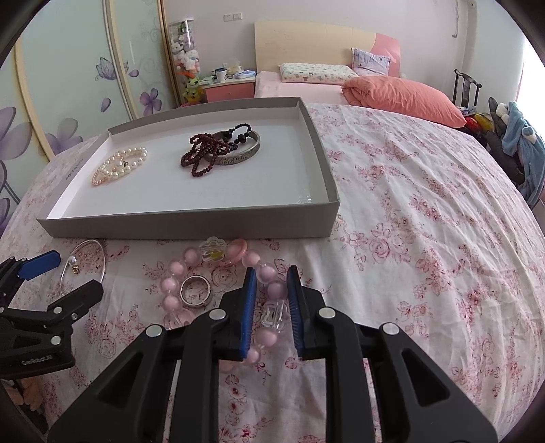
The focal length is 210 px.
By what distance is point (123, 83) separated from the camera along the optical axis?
0.944 meters

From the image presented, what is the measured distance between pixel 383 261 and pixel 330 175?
7.1 cm

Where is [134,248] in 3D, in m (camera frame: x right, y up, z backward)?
(-0.112, -0.022, -0.144)

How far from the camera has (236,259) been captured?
131 mm

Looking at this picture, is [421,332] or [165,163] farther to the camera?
[165,163]

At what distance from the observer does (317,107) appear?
0.311 m

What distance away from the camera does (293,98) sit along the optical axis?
0.249 meters

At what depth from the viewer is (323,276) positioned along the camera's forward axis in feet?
0.417

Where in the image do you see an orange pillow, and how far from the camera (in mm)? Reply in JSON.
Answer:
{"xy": [402, 95], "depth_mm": 777}

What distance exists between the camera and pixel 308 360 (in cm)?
6.5

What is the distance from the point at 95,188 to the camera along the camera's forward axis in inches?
7.88

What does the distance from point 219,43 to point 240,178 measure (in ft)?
6.987

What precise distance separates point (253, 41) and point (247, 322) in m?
2.212

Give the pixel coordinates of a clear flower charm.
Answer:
(213, 252)

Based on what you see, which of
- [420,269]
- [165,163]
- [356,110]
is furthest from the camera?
[356,110]

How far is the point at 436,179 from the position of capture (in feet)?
0.593

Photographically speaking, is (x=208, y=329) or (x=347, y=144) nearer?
(x=208, y=329)

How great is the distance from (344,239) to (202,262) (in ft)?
0.329

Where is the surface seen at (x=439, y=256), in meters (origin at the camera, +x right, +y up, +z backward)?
(0.134, -0.028, -0.127)

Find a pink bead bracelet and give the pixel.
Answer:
(170, 283)

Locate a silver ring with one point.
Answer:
(194,289)
